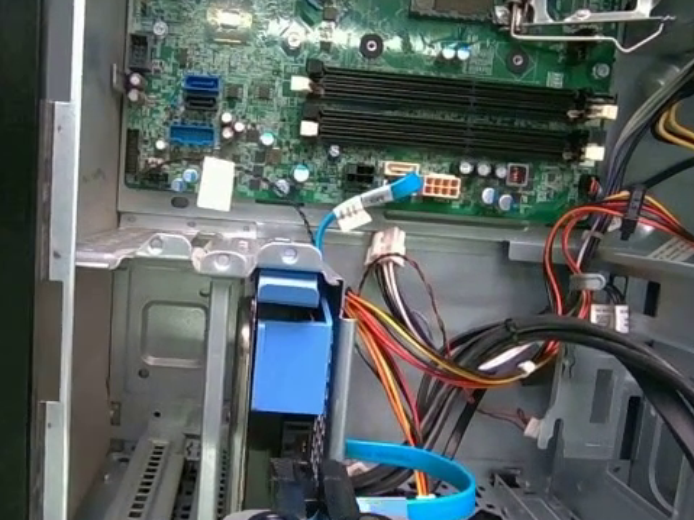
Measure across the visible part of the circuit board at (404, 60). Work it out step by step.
Real span ≈ 24.3 cm
Opposite edges: (129, 44), (610, 72)
Span in pixels = √((610 - 129)² + (72 - 44)²) = 482 px
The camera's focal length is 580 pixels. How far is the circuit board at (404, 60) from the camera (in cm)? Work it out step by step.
Depth = focal length · real span / span in pixels = 580 · 24.3 / 482 = 29.2 cm
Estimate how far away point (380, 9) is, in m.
0.285
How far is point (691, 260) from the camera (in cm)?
27.6
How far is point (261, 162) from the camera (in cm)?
29.2
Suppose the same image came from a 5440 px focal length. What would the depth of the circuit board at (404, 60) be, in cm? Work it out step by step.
Depth = focal length · real span / span in pixels = 5440 · 24.3 / 482 = 274.3 cm
